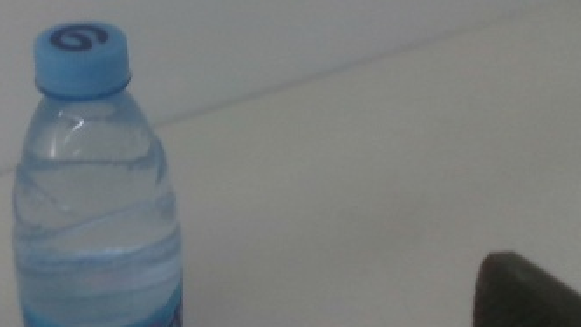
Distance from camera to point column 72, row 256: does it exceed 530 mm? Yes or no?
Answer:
no
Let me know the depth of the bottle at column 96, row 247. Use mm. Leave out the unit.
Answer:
279
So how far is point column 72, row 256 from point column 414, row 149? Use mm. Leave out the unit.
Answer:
299
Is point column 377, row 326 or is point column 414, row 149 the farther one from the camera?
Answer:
point column 414, row 149
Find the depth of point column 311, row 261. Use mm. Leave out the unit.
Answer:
435
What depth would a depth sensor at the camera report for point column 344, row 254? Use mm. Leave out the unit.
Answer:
442
